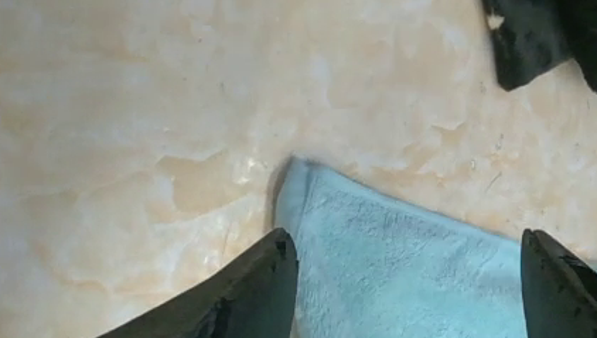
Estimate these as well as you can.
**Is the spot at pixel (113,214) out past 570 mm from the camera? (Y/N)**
N

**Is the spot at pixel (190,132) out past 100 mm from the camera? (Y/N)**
Y

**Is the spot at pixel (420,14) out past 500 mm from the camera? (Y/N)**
N

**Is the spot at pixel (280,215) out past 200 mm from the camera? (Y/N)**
Y

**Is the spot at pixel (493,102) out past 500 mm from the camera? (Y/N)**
N

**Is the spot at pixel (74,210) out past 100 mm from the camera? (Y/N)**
Y

